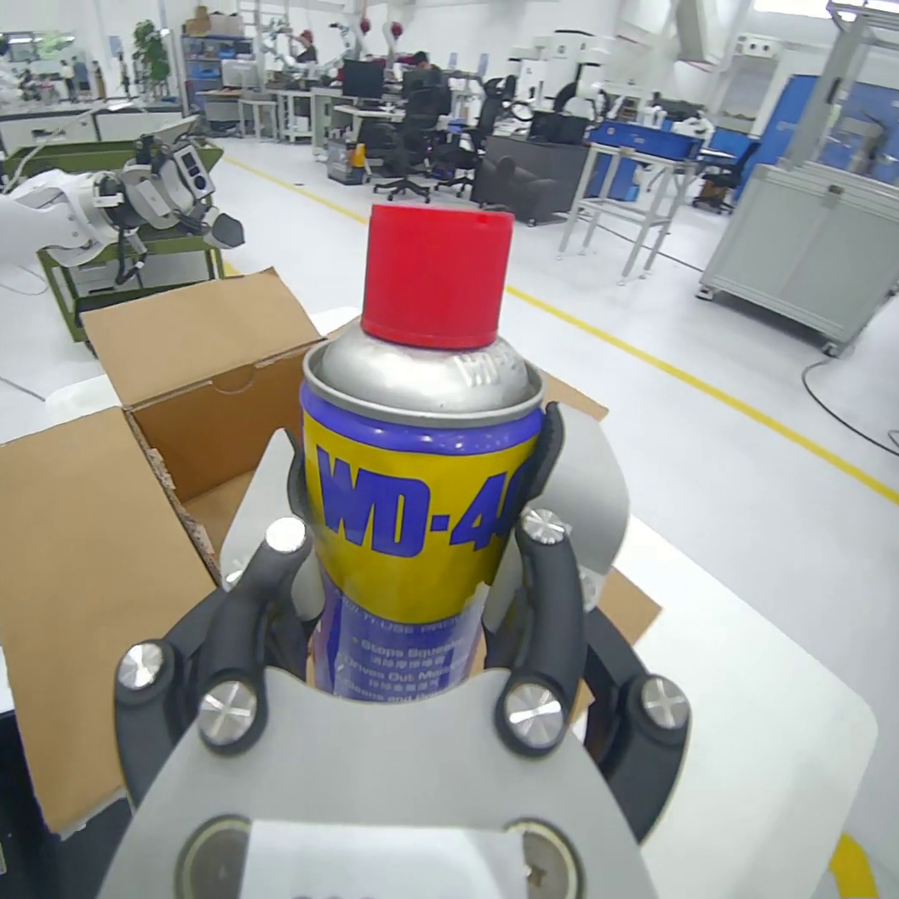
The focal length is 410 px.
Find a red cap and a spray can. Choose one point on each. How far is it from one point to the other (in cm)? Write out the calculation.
Red cap: at (437, 266), depth ≈ 8.2 cm
Spray can: at (422, 413), depth ≈ 8.2 cm
Difference across the image ≈ 3.0 cm
Depth difference = 8.2 − 8.2 = 0.0 cm
Distance = √(difference across the image² + depth difference²) = √(3.0² + 0.0²) = 3.0 cm
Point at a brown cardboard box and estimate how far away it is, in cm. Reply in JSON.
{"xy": [96, 566], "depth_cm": 26.3}
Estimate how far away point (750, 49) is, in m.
3.699
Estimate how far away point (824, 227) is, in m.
2.112
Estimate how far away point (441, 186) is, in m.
4.482
